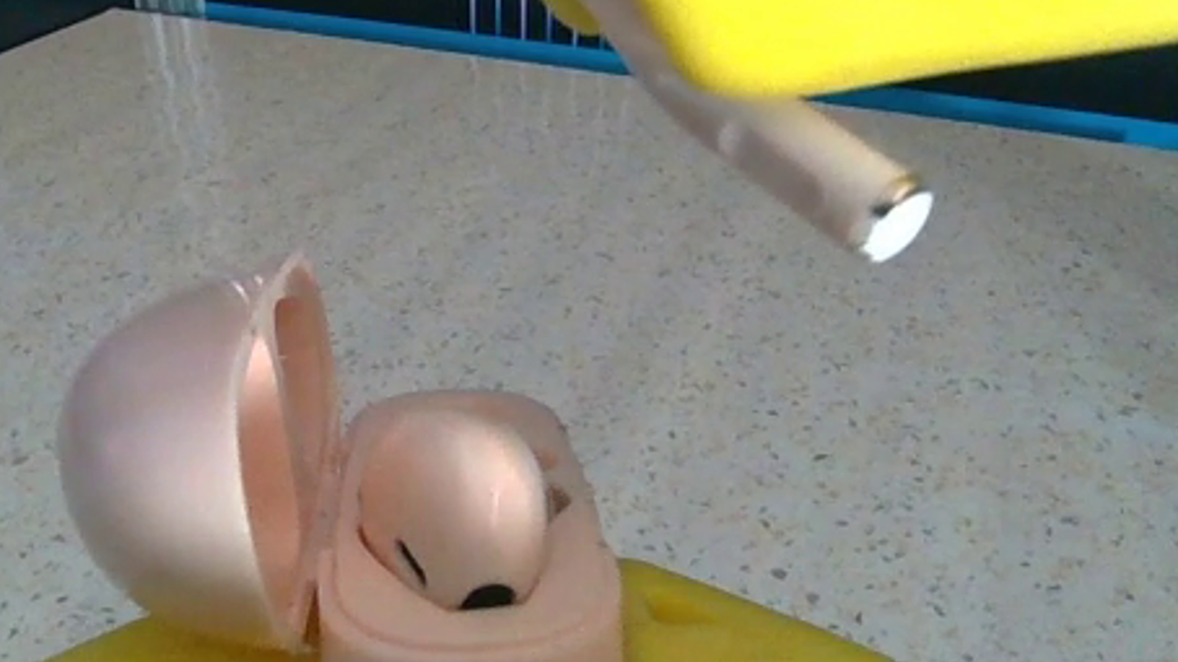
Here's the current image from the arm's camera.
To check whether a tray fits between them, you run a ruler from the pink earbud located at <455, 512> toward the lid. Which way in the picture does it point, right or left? left
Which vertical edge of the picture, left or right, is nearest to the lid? left
